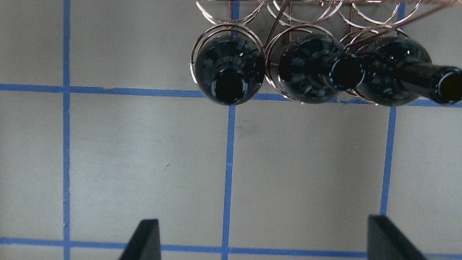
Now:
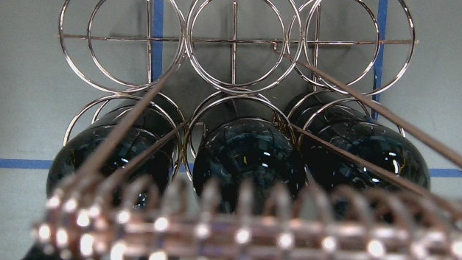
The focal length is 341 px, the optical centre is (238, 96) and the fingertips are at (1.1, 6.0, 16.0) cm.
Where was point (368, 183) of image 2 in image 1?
[392, 66]
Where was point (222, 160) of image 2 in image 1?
[299, 54]
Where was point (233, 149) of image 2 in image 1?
[304, 48]
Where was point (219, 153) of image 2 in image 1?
[295, 52]
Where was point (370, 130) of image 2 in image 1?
[394, 37]
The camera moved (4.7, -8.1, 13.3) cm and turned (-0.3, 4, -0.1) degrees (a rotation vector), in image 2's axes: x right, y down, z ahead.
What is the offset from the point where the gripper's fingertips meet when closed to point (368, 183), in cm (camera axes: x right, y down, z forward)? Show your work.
Match in image 1: (392, 66)
Lens distortion: small
Corrected for the turn = (392, 66) rotated by (0.3, -4, 0.1) degrees = (364, 65)
Parallax in y = 65 - 183 = -118 px
Pixels from centre = 65 - 96 = -31 px
Depth = (focal length * move down - pixels from centre * move ahead) / parallax = (341 * (-8.1) - (-31) * 13.3) / (-118) = (-2762.1 - (-412.3)) / (-118) = -2349.8 / (-118) = 19.9 cm
Right of the camera = (x - centre x) * depth / focal length = (368 - 238) * 19.9 / 341 = 7.6 cm
Down from the camera = (y - centre y) * depth / focal length = (183 - 96) * 19.9 / 341 = 5.1 cm
Offset = (right, down, depth) - fingertips = (7.6, 5.1, 19.9) - (1.1, 6.0, 16.0) = (6.5, -0.9, 3.9) cm
Is that point where the fingertips would close? no
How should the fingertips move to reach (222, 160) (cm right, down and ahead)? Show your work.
Match in image 1: (299, 54)
Lens distortion: small
Corrected for the turn = (299, 54) rotated by (0.3, -4, 0.1) degrees = (275, 53)
Parallax in y = 53 - 160 = -107 px
Pixels from centre = 53 - 96 = -43 px
Depth = (focal length * move down - pixels from centre * move ahead) / parallax = (341 * (-8.1) - (-43) * 13.3) / (-107) = (-2762.1 - (-571.9)) / (-107) = -2190.2 / (-107) = 20.5 cm
Right of the camera = (x - centre x) * depth / focal length = (222 - 238) * 20.5 / 341 = -1.0 cm
Down from the camera = (y - centre y) * depth / focal length = (160 - 96) * 20.5 / 341 = 3.8 cm
Offset = (right, down, depth) - fingertips = (-1.0, 3.8, 20.5) - (1.1, 6.0, 16.0) = (-2.1, -2.2, 4.5) cm
Is that point where the fingertips would close? no
